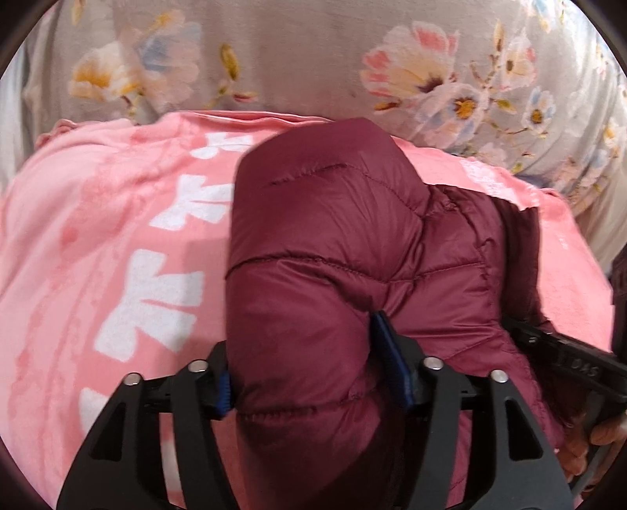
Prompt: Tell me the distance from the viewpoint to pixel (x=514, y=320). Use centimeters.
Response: The distance between the camera and pixel (x=514, y=320) comes out to 13.5 centimeters.

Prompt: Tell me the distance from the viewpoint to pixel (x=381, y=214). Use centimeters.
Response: The distance between the camera and pixel (x=381, y=214) comes out to 12.5 centimeters.

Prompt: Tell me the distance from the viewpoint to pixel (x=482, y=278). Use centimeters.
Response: The distance between the camera and pixel (x=482, y=278) comes out to 13.1 centimeters.

